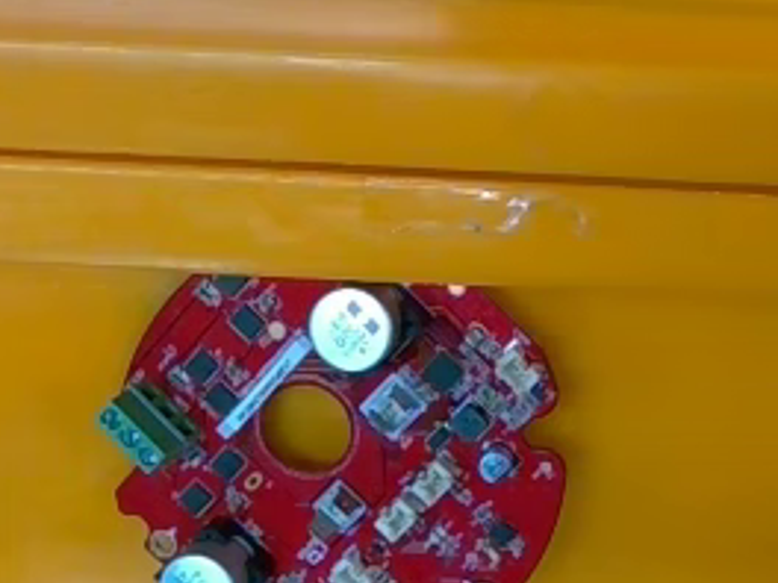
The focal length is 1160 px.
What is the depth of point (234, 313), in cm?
22.3
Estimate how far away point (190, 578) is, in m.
0.227
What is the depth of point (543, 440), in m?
0.243
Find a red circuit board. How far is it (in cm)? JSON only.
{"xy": [422, 546], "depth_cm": 23.5}
